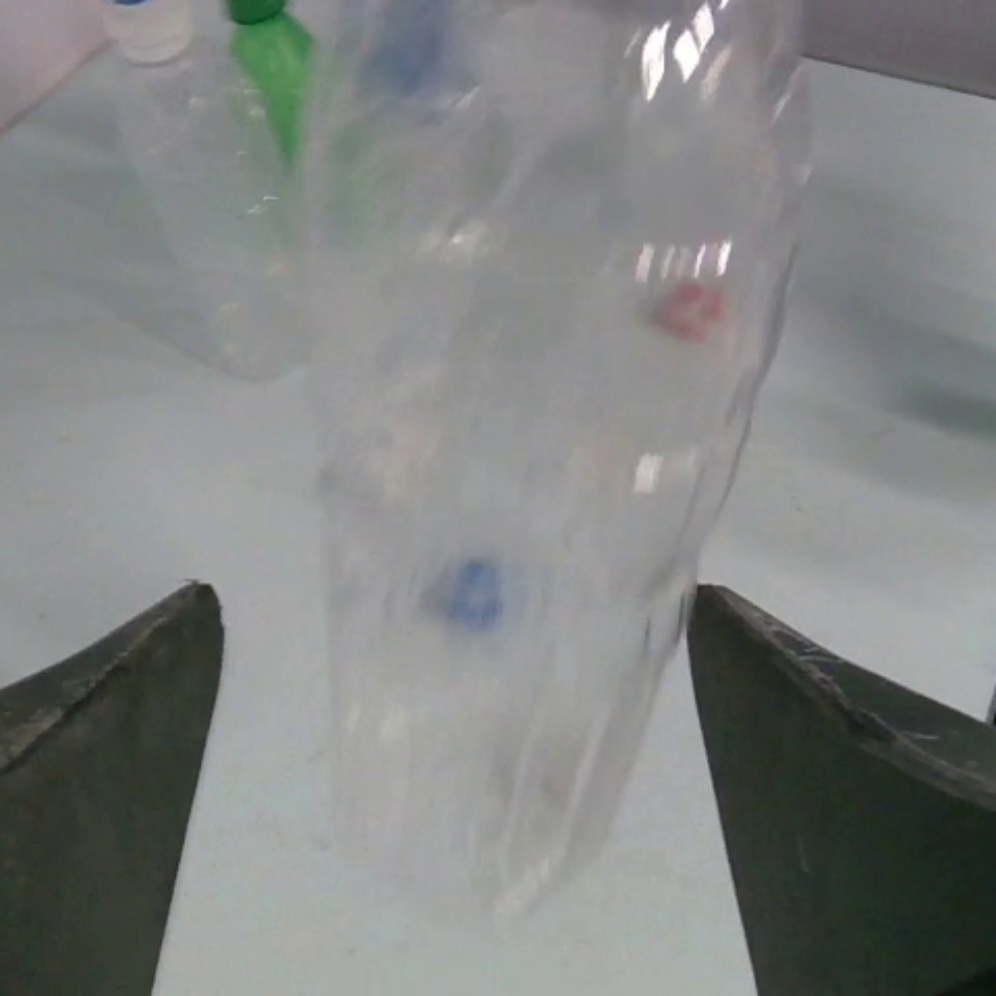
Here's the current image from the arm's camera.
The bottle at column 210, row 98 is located 29 centimeters from the end effector's fingertips.
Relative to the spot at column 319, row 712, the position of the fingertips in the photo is higher.
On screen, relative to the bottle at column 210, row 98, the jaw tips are lower.
